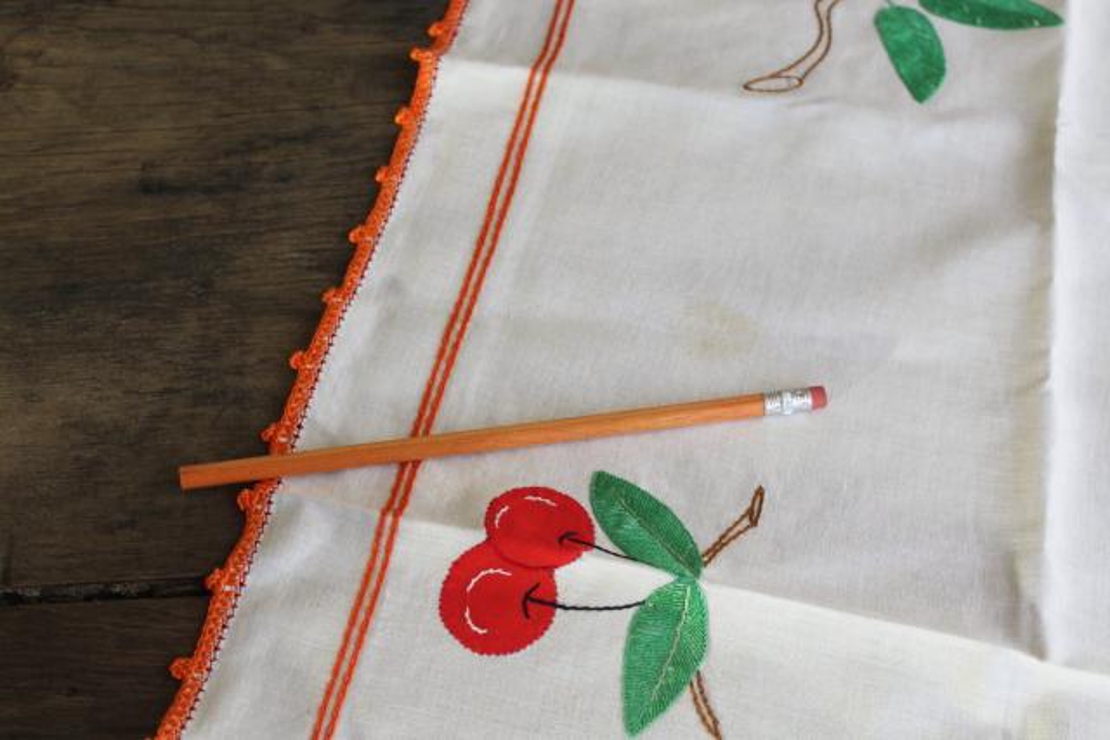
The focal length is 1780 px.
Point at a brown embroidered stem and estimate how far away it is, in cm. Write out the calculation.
Position in the image: (736, 527)
Opposite edges: (703, 564), (762, 487)
Size in the image = sqrt((762 - 703)^2 + (564 - 487)^2) = 97 px
Actual size ≈ 2.8 cm
Depth = focal length * actual size / size in the image = 1780 * 2.8 / 97 = 51.4 cm
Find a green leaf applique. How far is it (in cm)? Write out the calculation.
Position in the image: (642, 525)
Opposite edges: (590, 480), (699, 574)
Size in the image = sqrt((699 - 590)^2 + (574 - 480)^2) = 144 px
Actual size ≈ 4.1 cm
Depth = focal length * actual size / size in the image = 1780 * 4.1 / 144 = 50.7 cm
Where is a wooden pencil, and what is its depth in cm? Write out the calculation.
Position in the image: (502, 439)
Opposite edges: (179, 475), (824, 397)
Size in the image = sqrt((824 - 179)^2 + (475 - 397)^2) = 650 px
Actual size ≈ 19.0 cm
Depth = focal length * actual size / size in the image = 1780 * 19.0 / 650 = 52.0 cm
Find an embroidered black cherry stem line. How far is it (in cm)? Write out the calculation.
Position in the image: (569, 605)
Opposite edges: (521, 602), (639, 605)
Size in the image = sqrt((639 - 521)^2 + (605 - 602)^2) = 118 px
Actual size ≈ 3.3 cm
Depth = focal length * actual size / size in the image = 1780 * 3.3 / 118 = 49.8 cm
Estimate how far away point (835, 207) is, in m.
0.561
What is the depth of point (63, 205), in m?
0.588
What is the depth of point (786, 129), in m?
0.580
